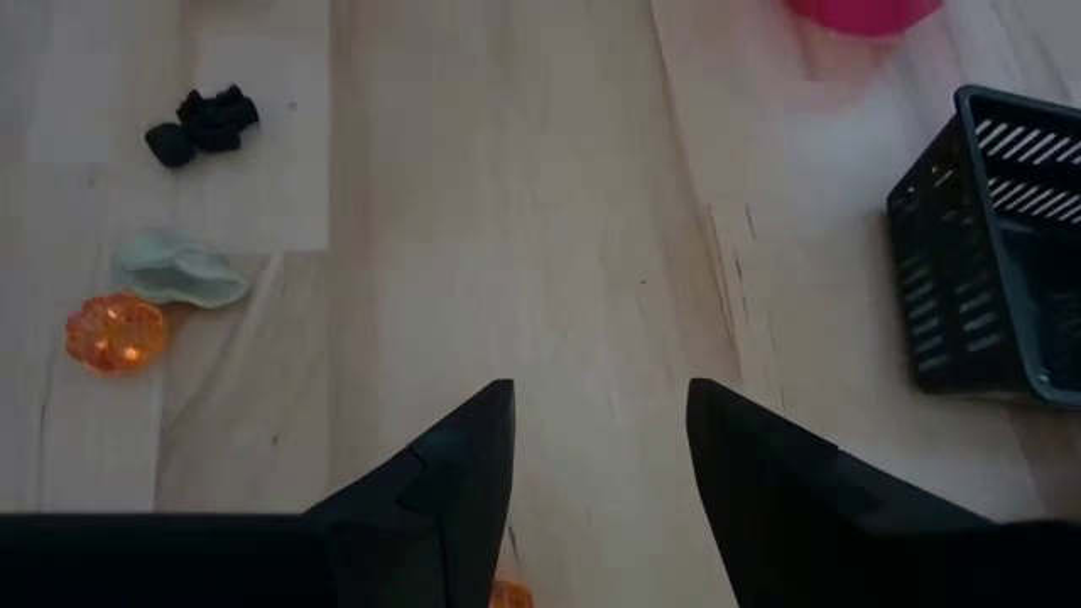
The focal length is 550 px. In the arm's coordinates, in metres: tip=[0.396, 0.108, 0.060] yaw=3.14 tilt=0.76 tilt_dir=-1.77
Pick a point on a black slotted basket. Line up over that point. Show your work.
Black slotted basket: at (985, 200)
Going straight down, the gripper lands at: (537, 446)
Gap right in the image ≈ 0.138 m
Gap up in the image ≈ 0.074 m
Image right, in the arm's axes = (cos(yaw), sin(yaw)) = (cos(3.14), sin(3.14)) = (-1.000, 0.002)
Image up, in the arm's axes = (-sin(yaw), cos(yaw)) = (-0.002, -1.000)
Move = gap right × image right + gap up × image up = 0.138 × (-1.000, 0.002) + 0.074 × (-0.002, -1.000) = (-0.138, -0.074) m
New position = tip + move = (0.396, 0.108) + (-0.138, -0.074) = (0.258, 0.034) m
Length of the move = √((-0.138)² + (-0.074)²) = 0.157 m
Lined up already (within 0.02 m)? 0.157 ≥ 0.02, so no
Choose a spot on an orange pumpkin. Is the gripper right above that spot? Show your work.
Orange pumpkin: at (119, 330)
Going straight down, the gripper lands at: (537, 446)
Gap right in the image ≈ -0.122 m
Gap up in the image ≈ 0.027 m
Image right, in the arm's axes = (cos(yaw), sin(yaw)) = (cos(3.14), sin(3.14)) = (-1.000, 0.002)
Image up, in the arm's axes = (-sin(yaw), cos(yaw)) = (-0.002, -1.000)
Move = gap right × image right + gap up × image up = -0.122 × (-1.000, 0.002) + 0.027 × (-0.002, -1.000) = (0.122, -0.027) m
New position = tip + move = (0.396, 0.108) + (0.122, -0.027) = (0.518, 0.081) m
Length of the move = √(0.122² + (-0.027)²) = 0.125 m
Lined up (within 0.02 m)? 0.125 ≥ 0.02, so no
